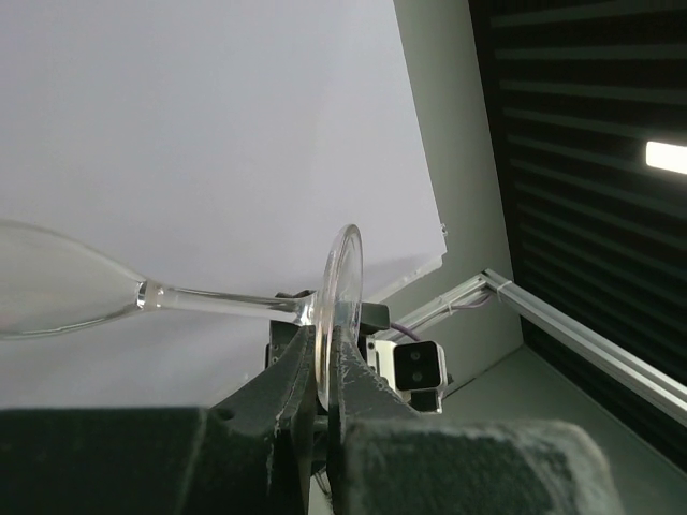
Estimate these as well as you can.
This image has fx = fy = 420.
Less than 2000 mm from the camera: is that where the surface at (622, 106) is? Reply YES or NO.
YES
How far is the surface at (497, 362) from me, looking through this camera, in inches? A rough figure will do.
116 in
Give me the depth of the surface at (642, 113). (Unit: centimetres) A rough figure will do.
148 cm
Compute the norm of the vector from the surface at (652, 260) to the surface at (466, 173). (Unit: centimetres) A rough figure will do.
98 cm
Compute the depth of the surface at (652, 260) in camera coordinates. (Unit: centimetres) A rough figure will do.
172 cm
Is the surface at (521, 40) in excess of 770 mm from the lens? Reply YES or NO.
YES
